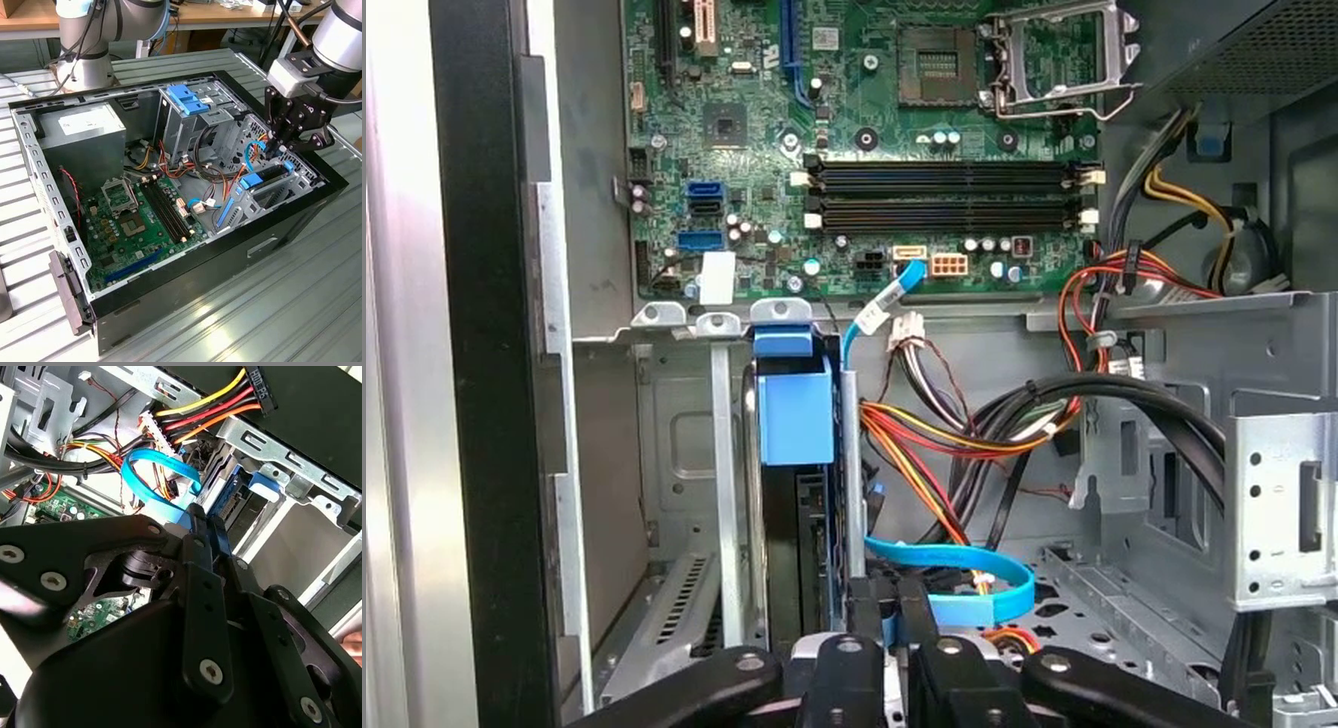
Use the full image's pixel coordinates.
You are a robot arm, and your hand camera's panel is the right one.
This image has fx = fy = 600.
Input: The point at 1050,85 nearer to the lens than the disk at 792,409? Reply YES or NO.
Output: NO
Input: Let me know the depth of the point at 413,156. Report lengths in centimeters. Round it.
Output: 31
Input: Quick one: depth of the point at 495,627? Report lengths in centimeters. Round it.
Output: 15
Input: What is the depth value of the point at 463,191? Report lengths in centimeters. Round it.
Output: 15
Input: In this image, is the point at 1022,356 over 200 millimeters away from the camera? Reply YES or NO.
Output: YES
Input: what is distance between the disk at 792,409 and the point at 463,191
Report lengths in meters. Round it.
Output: 0.10
